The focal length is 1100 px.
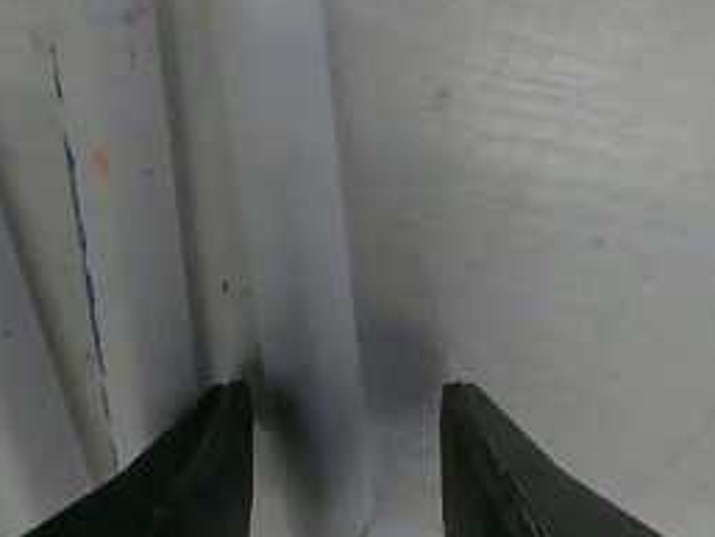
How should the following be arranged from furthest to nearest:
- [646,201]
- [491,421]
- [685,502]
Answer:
[685,502] > [646,201] > [491,421]

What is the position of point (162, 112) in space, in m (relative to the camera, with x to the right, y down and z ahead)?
(-0.024, -0.019, 0.135)

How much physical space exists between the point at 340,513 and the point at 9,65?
78 mm

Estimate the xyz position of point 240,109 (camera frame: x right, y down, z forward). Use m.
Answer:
(-0.015, -0.020, 0.135)

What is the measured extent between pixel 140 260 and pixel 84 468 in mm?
36

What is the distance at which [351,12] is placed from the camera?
13.2 cm

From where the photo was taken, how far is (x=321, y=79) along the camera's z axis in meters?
0.134

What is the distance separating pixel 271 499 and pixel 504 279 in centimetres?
4.9

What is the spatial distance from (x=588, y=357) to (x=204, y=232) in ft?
0.189

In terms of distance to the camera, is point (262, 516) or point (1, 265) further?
point (262, 516)

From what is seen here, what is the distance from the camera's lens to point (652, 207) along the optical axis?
0.483ft

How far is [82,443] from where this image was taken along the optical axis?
0.519 ft

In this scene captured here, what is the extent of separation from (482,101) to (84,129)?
0.164ft

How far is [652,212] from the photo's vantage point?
0.148 m

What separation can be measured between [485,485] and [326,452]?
0.168ft

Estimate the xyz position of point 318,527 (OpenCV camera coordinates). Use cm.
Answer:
(-0.6, 3.8, 16.2)

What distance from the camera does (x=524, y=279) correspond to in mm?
151

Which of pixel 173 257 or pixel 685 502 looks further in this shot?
pixel 685 502

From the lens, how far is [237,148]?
0.138 metres

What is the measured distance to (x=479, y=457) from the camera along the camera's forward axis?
11.6 centimetres

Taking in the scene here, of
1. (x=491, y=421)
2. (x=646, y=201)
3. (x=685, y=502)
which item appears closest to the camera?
(x=491, y=421)

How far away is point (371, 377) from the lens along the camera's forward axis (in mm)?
157

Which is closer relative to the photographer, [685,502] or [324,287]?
[324,287]
